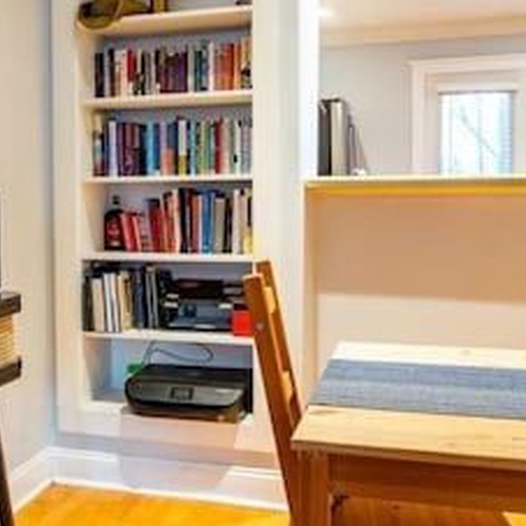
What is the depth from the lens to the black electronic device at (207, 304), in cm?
267.0
